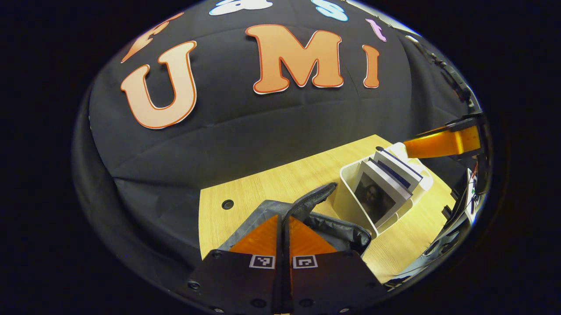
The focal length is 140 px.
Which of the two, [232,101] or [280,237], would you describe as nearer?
[280,237]

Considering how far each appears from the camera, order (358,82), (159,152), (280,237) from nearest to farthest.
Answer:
(280,237) < (159,152) < (358,82)

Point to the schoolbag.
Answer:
(337, 232)

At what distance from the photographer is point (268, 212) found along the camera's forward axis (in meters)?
0.46

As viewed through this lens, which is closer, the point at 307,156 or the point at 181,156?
the point at 181,156

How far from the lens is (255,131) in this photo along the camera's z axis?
51.1 centimetres

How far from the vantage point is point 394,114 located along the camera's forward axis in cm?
76.2

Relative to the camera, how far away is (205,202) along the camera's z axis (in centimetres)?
57.4

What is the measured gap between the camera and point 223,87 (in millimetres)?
350

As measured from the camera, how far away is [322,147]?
0.71 meters

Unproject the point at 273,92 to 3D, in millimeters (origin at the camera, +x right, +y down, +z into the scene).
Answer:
(-22, -263, 422)

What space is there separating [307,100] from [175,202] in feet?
2.77

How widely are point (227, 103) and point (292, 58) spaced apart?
278 mm

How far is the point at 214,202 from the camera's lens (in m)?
0.57

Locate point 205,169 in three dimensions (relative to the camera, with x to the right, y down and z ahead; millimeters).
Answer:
(-320, 40, 546)

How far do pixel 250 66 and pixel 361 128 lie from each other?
2.339 feet

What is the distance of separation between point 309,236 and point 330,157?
664 millimetres

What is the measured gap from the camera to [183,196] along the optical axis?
0.58 meters
